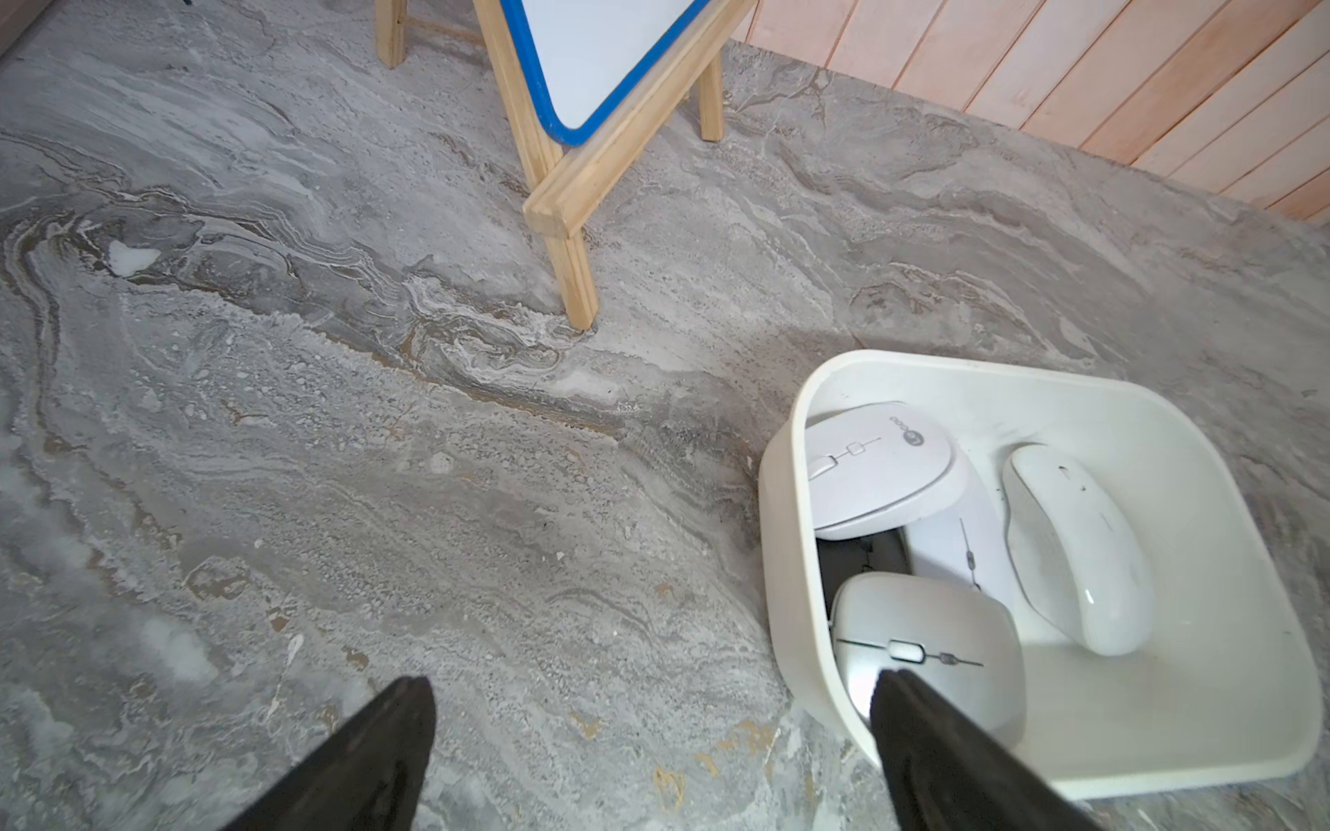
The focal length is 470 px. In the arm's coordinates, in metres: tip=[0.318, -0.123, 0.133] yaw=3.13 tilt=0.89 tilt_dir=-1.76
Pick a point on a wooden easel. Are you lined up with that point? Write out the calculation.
Wooden easel: at (570, 180)
Where the gripper would land if lowered vertically: (595, 662)
Offset right in the picture ≈ -0.027 m
Offset up in the picture ≈ 0.167 m
Picture right, in the arm's axes = (cos(yaw), sin(yaw)) = (cos(3.13), sin(3.13)) = (-1.000, 0.012)
Picture up, in the arm's axes = (-sin(yaw), cos(yaw)) = (-0.012, -1.000)
Move = offset right * picture right + offset up * picture up = -0.027 * (-1.000, 0.012) + 0.167 * (-0.012, -1.000) = (0.025, -0.167) m
New position = tip + move = (0.318, -0.123) + (0.025, -0.167) = (0.343, -0.290) m
Length of the move = sqrt(0.025^2 + (-0.167)^2) = 0.169 m
Lined up (within 0.02 m)? 0.169 >= 0.02, so no
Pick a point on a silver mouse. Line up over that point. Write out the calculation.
Silver mouse: at (916, 624)
Where the gripper would land if lowered vertically: (595, 662)
Offset right in the picture ≈ 0.119 m
Offset up in the picture ≈ 0.013 m
Picture right, in the arm's axes = (cos(yaw), sin(yaw)) = (cos(3.13), sin(3.13)) = (-1.000, 0.012)
Picture up, in the arm's axes = (-sin(yaw), cos(yaw)) = (-0.012, -1.000)
Move = offset right * picture right + offset up * picture up = 0.119 * (-1.000, 0.012) + 0.013 * (-0.012, -1.000) = (-0.119, -0.012) m
New position = tip + move = (0.318, -0.123) + (-0.119, -0.012) = (0.199, -0.135) m
Length of the move = sqrt((-0.119)^2 + (-0.012)^2) = 0.120 m
Lined up to begin with (within 0.02 m)? 0.120 >= 0.02, so no
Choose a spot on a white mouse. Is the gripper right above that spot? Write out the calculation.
White mouse: at (1083, 569)
Where the gripper would land if lowered vertically: (595, 662)
Offset right in the picture ≈ 0.243 m
Offset up in the picture ≈ 0.039 m
Picture right, in the arm's axes = (cos(yaw), sin(yaw)) = (cos(3.13), sin(3.13)) = (-1.000, 0.012)
Picture up, in the arm's axes = (-sin(yaw), cos(yaw)) = (-0.012, -1.000)
Move = offset right * picture right + offset up * picture up = 0.243 * (-1.000, 0.012) + 0.039 * (-0.012, -1.000) = (-0.243, -0.036) m
New position = tip + move = (0.318, -0.123) + (-0.243, -0.036) = (0.075, -0.159) m
Length of the move = sqrt((-0.243)^2 + (-0.036)^2) = 0.246 m
Lined up (within 0.02 m)? 0.246 >= 0.02, so no
